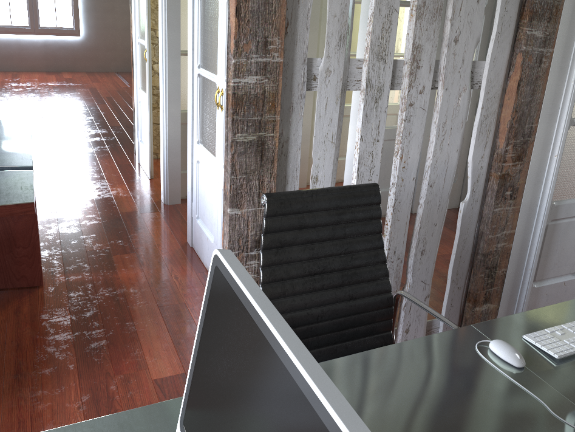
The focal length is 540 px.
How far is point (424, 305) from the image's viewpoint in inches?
69.4

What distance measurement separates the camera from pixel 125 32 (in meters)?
10.5

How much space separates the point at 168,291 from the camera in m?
3.05

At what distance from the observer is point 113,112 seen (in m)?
7.21

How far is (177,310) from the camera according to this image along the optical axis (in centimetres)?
288

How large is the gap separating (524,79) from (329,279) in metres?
1.29

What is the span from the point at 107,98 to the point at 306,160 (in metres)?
4.63

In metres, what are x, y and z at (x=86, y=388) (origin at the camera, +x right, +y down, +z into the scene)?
(-0.84, 0.72, 2.30)

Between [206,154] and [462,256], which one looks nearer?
[462,256]

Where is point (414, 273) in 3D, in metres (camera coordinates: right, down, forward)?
(0.58, 0.26, 2.48)

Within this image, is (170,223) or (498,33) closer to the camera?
(498,33)

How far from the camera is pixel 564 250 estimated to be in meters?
2.92

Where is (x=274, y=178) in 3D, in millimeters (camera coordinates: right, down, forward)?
(-46, -136, 1937)

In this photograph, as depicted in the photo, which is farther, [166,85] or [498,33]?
[166,85]

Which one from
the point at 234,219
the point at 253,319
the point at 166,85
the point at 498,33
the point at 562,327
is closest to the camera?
the point at 253,319

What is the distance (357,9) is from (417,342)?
5792 millimetres

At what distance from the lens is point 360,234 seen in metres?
1.80

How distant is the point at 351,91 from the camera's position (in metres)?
6.81

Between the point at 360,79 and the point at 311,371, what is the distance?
1.60m

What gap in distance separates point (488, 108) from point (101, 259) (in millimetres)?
2393

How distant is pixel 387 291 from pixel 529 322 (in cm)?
45

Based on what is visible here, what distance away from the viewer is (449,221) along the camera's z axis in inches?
169

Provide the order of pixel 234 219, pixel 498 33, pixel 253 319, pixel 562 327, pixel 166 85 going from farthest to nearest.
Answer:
pixel 166 85 → pixel 498 33 → pixel 234 219 → pixel 562 327 → pixel 253 319
